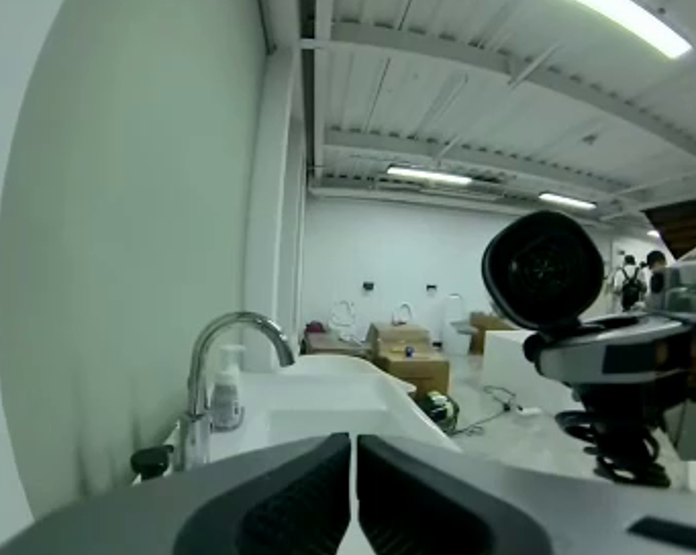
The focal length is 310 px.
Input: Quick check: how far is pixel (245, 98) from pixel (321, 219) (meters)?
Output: 3.48
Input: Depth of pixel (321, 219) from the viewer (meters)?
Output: 4.86
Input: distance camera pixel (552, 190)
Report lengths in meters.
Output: 4.51
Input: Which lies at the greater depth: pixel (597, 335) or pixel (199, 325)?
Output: pixel (199, 325)
